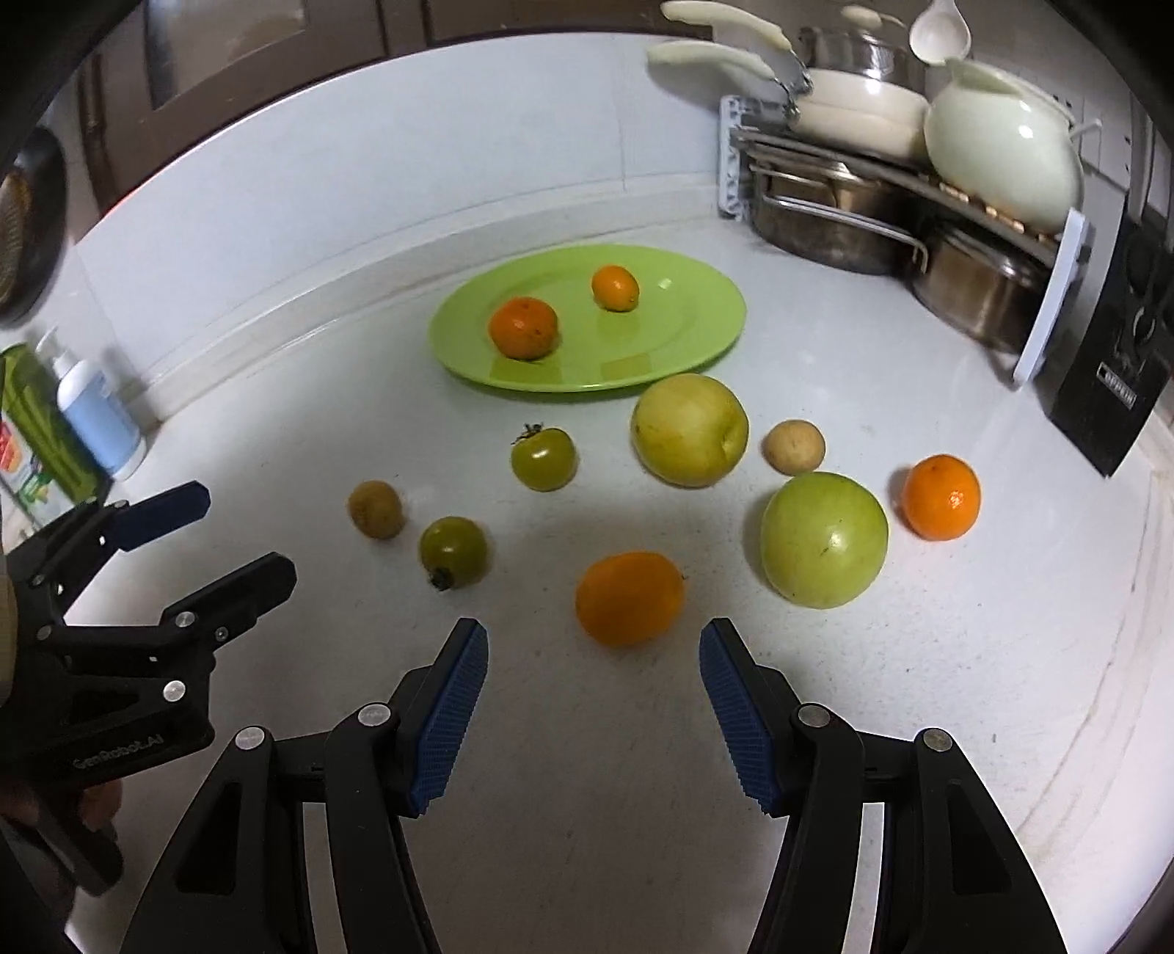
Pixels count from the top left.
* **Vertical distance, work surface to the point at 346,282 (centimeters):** 3.5
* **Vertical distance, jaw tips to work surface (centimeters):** 3.6
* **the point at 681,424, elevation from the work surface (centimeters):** 3.8
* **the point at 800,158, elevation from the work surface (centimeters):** 11.3
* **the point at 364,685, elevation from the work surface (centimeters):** 0.0
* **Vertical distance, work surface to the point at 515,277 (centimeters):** 1.6
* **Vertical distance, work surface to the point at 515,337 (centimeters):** 2.8
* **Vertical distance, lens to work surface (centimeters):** 15.9
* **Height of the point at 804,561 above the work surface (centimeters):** 3.4
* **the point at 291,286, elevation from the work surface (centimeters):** 5.4
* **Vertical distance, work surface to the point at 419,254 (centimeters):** 3.4
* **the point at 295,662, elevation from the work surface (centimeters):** 0.0
